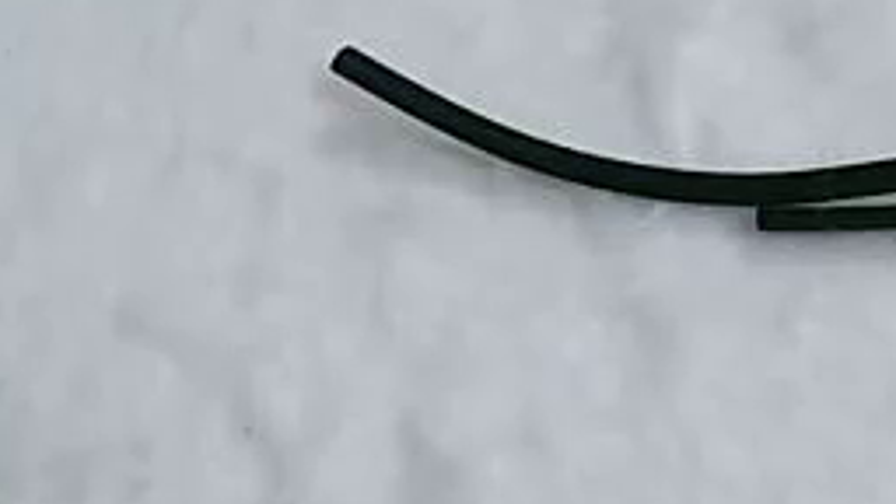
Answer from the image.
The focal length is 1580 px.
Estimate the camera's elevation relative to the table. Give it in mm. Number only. 190
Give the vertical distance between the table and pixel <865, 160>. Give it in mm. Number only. 0
